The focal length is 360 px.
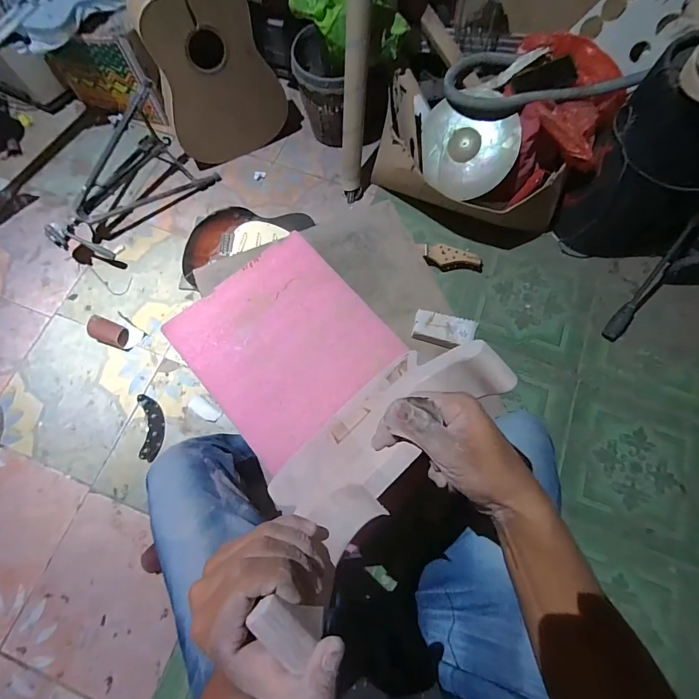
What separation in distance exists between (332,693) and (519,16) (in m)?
1.635

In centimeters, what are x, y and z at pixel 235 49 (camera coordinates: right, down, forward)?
(-32.3, -85.1, 103.3)

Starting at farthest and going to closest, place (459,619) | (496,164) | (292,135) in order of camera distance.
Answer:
(292,135) → (496,164) → (459,619)

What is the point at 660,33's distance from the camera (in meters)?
0.979

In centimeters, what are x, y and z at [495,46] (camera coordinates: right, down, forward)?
(43.2, -89.8, 107.8)

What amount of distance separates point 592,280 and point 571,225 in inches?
7.43

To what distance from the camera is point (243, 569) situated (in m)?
0.209

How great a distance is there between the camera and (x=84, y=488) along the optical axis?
1011 millimetres

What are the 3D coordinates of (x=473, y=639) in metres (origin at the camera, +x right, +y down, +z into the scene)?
(0.145, 0.338, 0.424)

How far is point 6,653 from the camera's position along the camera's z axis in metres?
0.885

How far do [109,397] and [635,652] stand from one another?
4.082 feet

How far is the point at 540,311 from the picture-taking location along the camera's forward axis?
1.152 m

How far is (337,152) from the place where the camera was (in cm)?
130.8

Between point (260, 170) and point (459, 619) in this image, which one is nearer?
point (459, 619)

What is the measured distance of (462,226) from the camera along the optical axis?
3.879ft

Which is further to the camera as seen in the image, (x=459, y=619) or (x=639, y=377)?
(x=639, y=377)

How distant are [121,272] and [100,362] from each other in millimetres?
301

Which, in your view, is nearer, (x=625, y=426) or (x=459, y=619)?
(x=459, y=619)

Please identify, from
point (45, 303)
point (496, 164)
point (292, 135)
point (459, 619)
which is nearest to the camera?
point (459, 619)

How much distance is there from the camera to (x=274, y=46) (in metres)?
1.324

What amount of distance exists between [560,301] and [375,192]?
2.334ft

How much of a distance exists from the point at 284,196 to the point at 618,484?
135.4 centimetres

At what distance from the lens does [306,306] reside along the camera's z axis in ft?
2.348
